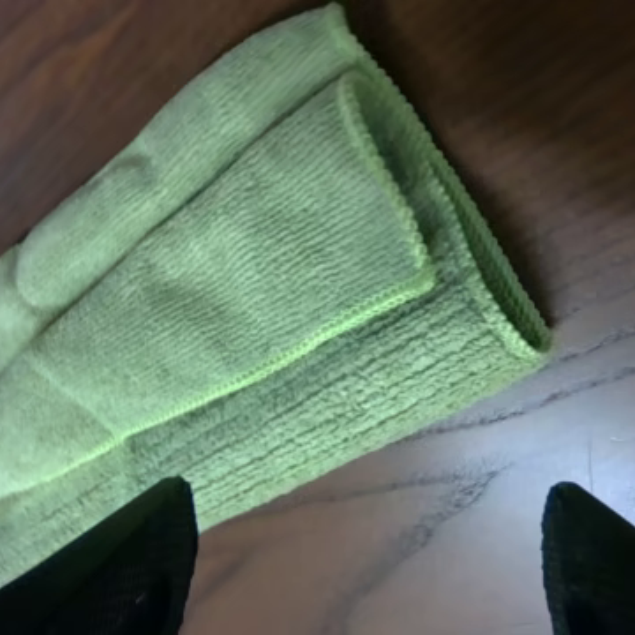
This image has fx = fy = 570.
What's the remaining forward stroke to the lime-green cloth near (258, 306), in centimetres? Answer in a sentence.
The approach-axis offset between the TCP and the lime-green cloth near (258, 306) is 7.5 centimetres.
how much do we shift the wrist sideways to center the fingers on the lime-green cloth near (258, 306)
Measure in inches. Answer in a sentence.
The lateral offset of the lime-green cloth near (258, 306) from the gripper fingertips is 1.2 inches left.
